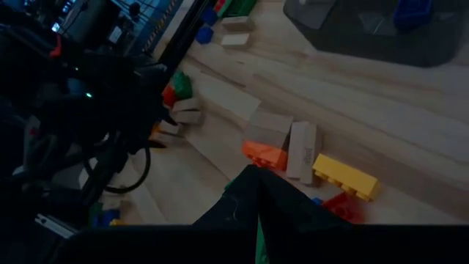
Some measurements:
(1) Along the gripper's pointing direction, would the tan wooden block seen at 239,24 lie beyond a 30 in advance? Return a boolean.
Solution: False
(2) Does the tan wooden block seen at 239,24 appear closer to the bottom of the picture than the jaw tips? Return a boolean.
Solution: False.
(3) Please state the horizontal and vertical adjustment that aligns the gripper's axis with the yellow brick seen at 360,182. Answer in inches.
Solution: Go 4.5 in right and 2.9 in down.
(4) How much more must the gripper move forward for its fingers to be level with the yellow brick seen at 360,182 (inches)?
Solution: It's 4.3 in.
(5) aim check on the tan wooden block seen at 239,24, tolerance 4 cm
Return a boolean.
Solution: False
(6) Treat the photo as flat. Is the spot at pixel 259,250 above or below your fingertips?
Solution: The spot at pixel 259,250 appears below the fingertips in the photo.
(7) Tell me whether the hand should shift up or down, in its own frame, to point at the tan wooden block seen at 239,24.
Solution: Go up.
